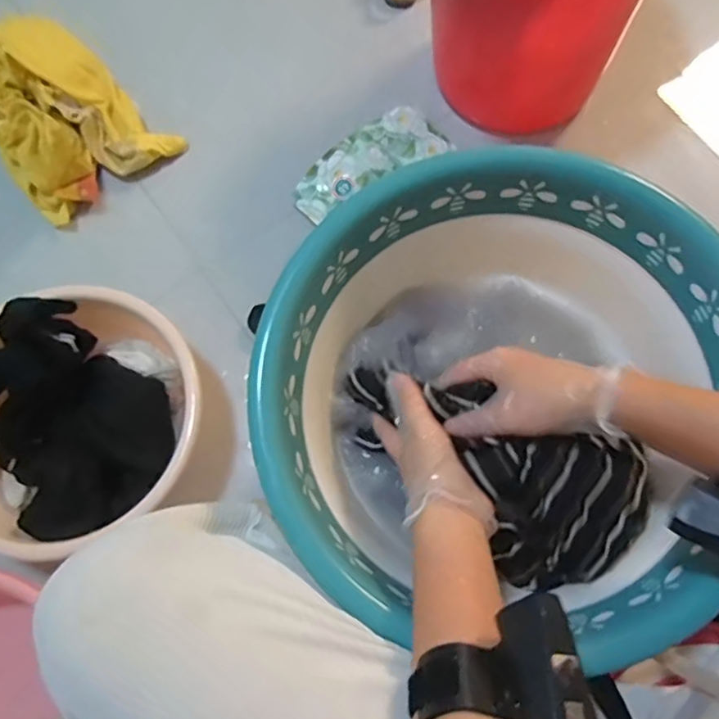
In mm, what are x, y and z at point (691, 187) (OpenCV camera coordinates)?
(522, -269, 926)

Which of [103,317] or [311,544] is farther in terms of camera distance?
[103,317]

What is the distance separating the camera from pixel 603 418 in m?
0.374

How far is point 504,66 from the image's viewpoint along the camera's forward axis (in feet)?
2.675

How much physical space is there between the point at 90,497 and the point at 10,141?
53.3 centimetres

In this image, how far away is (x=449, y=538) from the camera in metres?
0.363

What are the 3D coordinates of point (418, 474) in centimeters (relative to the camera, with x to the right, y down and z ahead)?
(4.1, 8.0, 40.3)

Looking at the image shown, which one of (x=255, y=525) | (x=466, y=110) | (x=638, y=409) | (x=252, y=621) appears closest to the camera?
(x=252, y=621)

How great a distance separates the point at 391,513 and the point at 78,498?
413 mm

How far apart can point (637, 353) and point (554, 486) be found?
0.576 feet

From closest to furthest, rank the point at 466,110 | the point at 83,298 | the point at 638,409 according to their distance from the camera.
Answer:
the point at 638,409 < the point at 83,298 < the point at 466,110

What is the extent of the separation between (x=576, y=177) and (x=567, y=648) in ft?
1.102

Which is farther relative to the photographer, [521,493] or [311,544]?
[521,493]

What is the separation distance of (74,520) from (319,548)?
43.3 centimetres

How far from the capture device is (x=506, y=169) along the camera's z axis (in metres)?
0.460

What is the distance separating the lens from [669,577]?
38.9cm

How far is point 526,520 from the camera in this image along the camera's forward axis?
1.452ft

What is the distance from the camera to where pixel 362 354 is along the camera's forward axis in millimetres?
514

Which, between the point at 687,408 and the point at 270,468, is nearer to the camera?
the point at 687,408

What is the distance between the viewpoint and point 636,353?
520mm

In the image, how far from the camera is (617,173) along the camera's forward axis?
1.474 feet

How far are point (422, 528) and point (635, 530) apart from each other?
6.97 inches

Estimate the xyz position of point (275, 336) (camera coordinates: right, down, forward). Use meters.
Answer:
(-0.059, -0.015, 0.428)
